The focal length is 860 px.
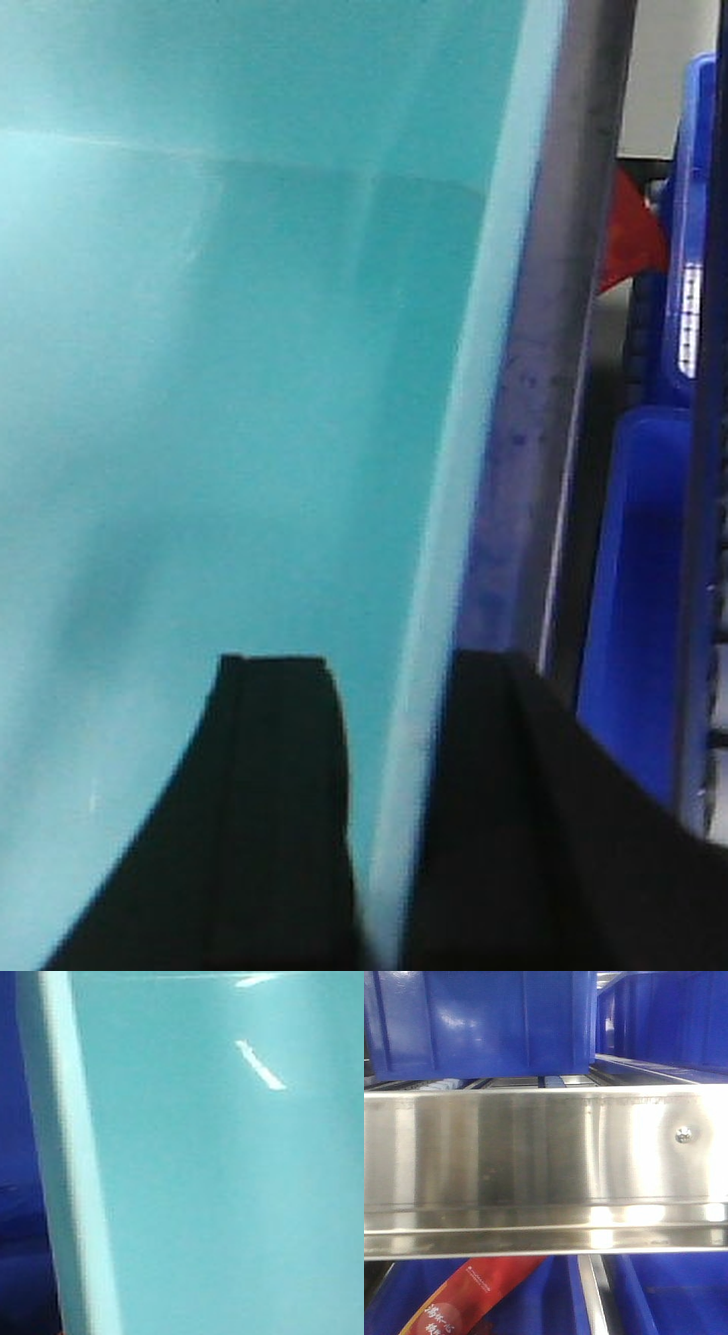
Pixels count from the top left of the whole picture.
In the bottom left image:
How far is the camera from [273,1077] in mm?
239

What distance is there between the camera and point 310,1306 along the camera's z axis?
21.6 cm

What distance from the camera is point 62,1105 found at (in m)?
0.124

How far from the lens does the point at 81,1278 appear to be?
12.0cm

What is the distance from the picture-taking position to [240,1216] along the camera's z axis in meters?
0.223

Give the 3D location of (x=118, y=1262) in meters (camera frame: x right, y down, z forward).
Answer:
(-0.016, 0.028, 0.219)

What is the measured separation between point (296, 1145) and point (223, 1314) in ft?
0.167

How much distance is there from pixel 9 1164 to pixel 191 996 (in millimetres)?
249

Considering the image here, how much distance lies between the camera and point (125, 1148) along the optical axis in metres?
0.225

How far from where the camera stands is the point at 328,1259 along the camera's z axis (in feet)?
0.726

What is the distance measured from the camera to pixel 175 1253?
21.7cm

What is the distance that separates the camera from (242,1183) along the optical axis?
0.226 m

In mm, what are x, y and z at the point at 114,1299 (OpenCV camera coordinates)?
(-9, 20, 115)

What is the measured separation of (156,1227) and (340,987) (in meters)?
0.092

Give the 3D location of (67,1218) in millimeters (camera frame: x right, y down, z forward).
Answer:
(-18, 10, 133)
